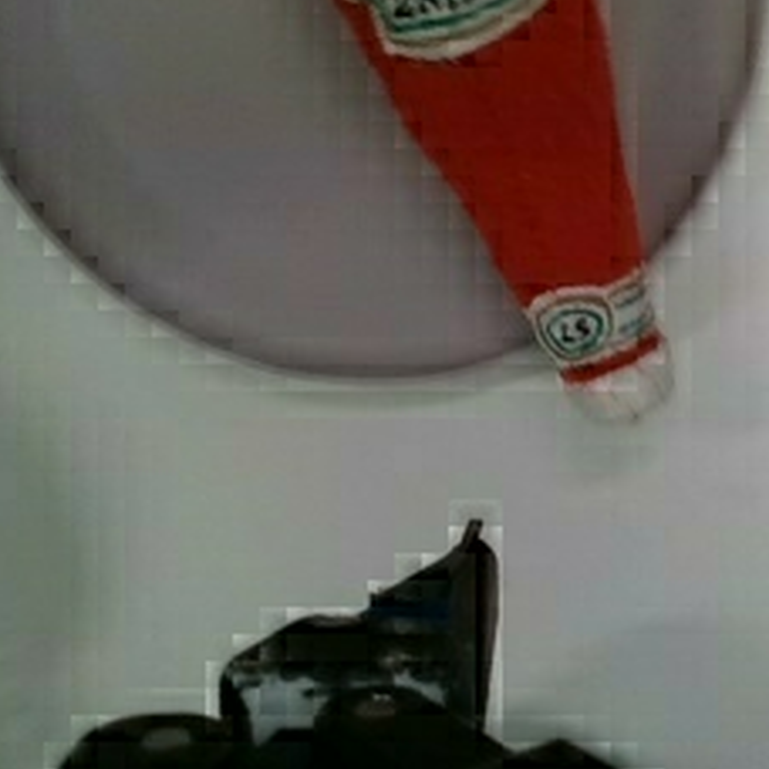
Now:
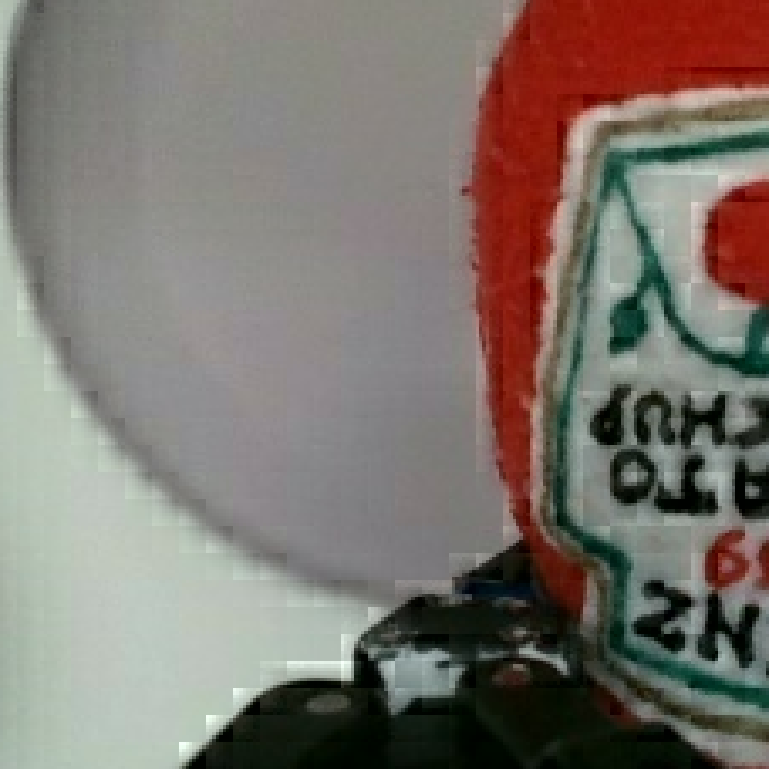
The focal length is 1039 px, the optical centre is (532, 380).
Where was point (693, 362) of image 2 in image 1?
out of view
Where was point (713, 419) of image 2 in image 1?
out of view
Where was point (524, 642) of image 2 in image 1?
on the gripper
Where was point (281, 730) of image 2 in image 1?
on the gripper
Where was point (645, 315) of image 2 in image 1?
out of view
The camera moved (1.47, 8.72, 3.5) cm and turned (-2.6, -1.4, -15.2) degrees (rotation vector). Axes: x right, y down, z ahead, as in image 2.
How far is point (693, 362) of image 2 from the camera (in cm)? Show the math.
Match in image 1: out of view, so can't triangulate
Depth: about 12.8 cm
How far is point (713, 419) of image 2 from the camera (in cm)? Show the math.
Match in image 1: out of view, so can't triangulate
Depth: about 12.8 cm
